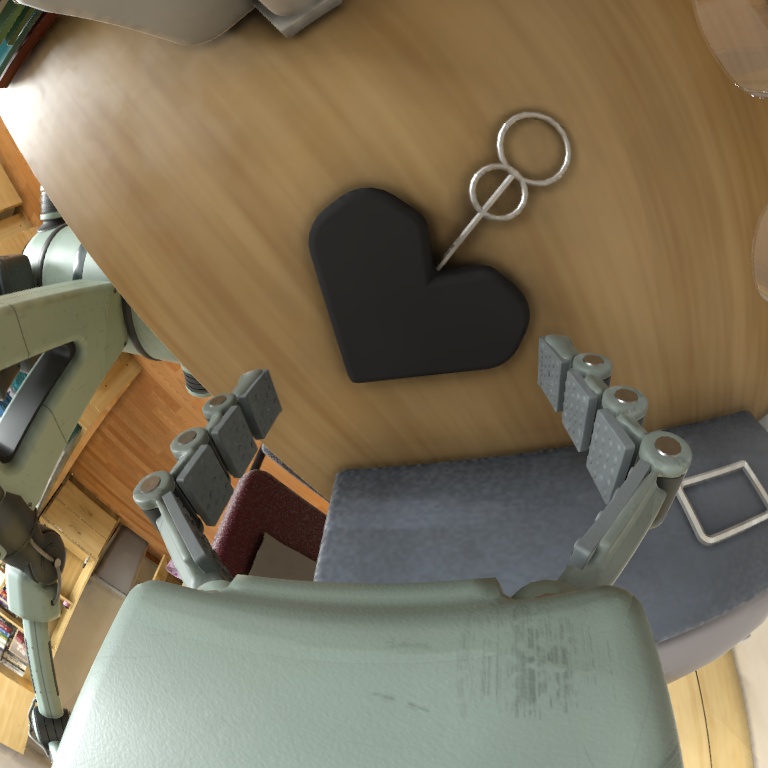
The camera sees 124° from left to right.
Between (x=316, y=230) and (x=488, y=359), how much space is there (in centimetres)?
10.3

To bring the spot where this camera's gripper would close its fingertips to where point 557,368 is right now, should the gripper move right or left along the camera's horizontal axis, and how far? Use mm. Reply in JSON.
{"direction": "right", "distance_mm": 55}

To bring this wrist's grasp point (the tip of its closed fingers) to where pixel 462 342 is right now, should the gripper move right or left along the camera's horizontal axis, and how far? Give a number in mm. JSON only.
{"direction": "right", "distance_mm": 30}

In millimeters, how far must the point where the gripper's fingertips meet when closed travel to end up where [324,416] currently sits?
89

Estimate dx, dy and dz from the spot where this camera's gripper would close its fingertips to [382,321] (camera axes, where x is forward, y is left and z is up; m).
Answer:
(0.017, 0.008, 0.026)

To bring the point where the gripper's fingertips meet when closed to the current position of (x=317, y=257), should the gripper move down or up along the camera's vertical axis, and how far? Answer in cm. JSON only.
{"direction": "up", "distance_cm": 5.3}

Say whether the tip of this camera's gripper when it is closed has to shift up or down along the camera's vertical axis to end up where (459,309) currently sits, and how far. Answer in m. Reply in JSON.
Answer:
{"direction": "up", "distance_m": 0.031}

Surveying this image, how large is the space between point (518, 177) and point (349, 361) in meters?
0.120

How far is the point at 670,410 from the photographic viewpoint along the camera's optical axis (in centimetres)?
19.9

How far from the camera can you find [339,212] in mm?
138

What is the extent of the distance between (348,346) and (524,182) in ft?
0.373

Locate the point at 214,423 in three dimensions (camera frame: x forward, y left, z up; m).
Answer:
(0.117, 0.061, -0.014)

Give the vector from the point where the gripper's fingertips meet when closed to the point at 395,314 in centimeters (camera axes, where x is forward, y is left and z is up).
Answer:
(1.4, 0.2, 2.8)

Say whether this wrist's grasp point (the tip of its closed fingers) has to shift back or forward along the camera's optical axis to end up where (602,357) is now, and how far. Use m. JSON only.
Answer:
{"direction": "back", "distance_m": 0.040}

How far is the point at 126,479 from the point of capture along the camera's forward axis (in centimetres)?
180.8

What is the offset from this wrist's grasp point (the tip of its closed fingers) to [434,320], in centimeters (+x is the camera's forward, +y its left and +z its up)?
(1.4, -1.6, 2.6)

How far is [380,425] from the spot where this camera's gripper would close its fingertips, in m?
0.079

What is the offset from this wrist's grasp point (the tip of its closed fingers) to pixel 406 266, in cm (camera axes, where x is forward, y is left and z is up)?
(0.0, -0.2, 4.8)

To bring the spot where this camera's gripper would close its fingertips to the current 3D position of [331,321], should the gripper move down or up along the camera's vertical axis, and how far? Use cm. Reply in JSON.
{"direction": "up", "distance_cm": 2.6}

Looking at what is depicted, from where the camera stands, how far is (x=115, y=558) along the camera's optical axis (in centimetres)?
200.4
